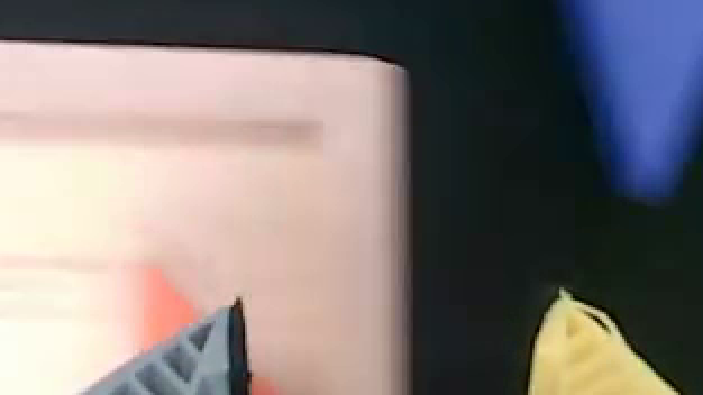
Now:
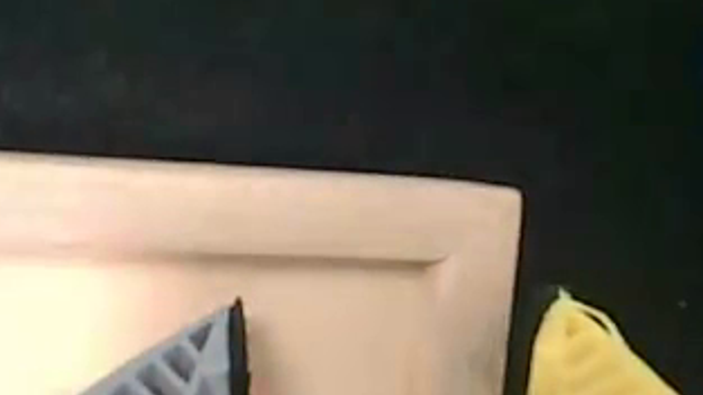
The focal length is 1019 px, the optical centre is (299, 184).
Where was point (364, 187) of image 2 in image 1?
[264, 61]
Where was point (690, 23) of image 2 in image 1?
out of view
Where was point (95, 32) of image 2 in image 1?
out of view
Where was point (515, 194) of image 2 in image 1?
[402, 69]
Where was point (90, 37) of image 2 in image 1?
out of view
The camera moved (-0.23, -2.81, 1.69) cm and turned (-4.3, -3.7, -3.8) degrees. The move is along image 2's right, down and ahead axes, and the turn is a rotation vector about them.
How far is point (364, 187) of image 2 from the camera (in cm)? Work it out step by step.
Same point in image 1: (264, 61)
Lens distortion: small
Corrected for the turn = (264, 61) rotated by (4.3, 3.7, 3.8) degrees = (341, -17)
Parallax in y = -17 - 187 = -204 px
Pixels from centre = -17 - 184 = -201 px
Depth = (focal length × move down - pixels from centre × move ahead) / parallax = (1019 × (-2.81) - (-201) × 1.69) / (-204) = (-2863.39 - (-339.69)) / (-204) = -2523.7 / (-204) = 12.4 cm
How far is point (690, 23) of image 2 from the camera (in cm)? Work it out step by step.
Same point in image 1: out of view, so can't triangulate
Estimated depth ≈ 13.3 cm
